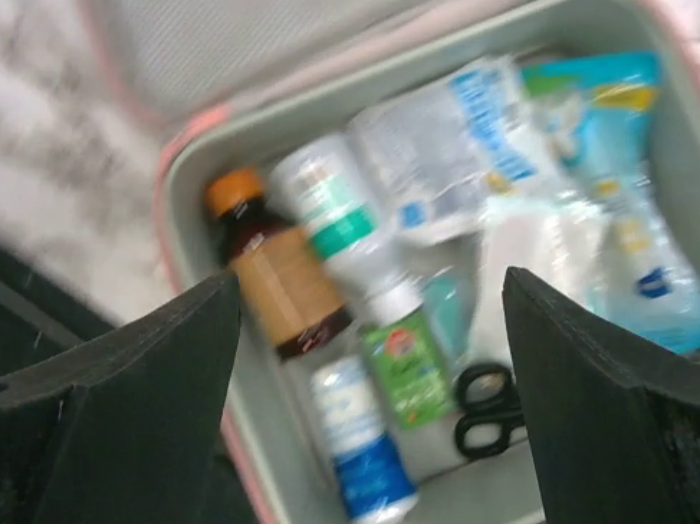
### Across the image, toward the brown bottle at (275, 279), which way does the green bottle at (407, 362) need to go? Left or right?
left

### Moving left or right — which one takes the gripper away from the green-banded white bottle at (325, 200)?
right

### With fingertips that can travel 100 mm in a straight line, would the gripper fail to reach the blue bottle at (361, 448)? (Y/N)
Y

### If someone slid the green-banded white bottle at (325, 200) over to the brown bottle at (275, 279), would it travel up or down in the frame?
down

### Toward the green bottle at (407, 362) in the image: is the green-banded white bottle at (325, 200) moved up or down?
down

